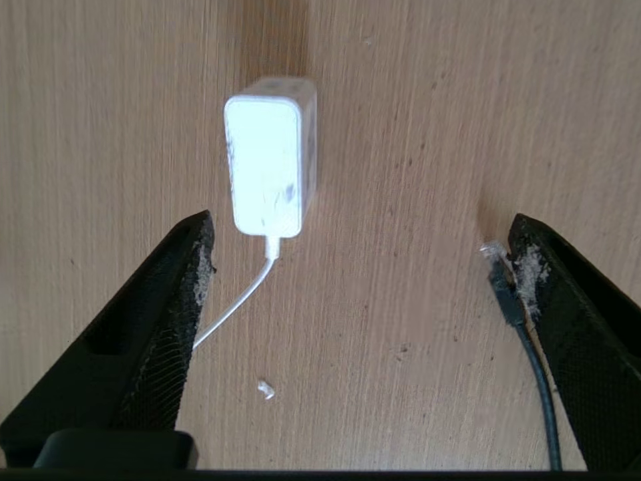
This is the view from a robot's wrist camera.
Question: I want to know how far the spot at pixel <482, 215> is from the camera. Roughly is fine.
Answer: 9 in

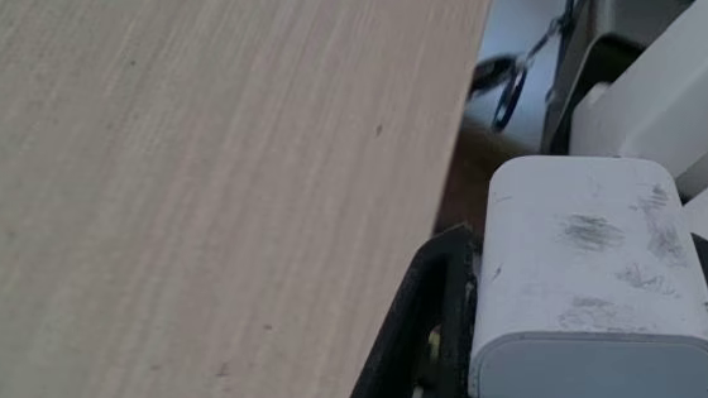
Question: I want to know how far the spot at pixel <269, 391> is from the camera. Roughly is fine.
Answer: 13 in

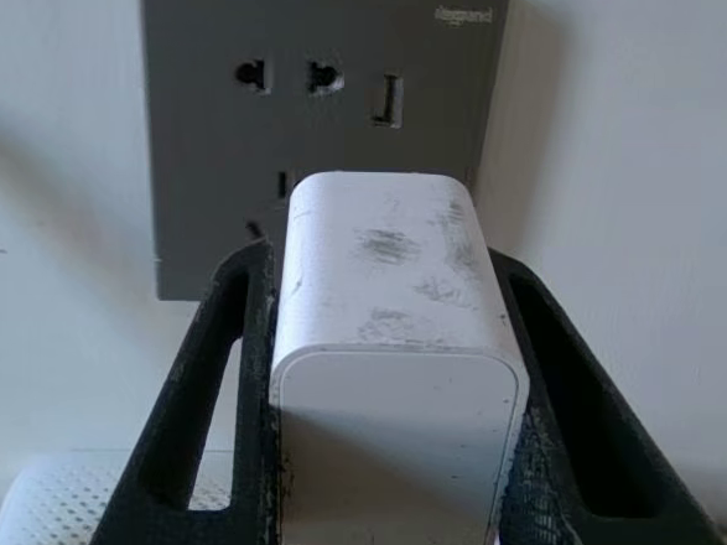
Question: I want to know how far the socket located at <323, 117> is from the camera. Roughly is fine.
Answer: 8 in

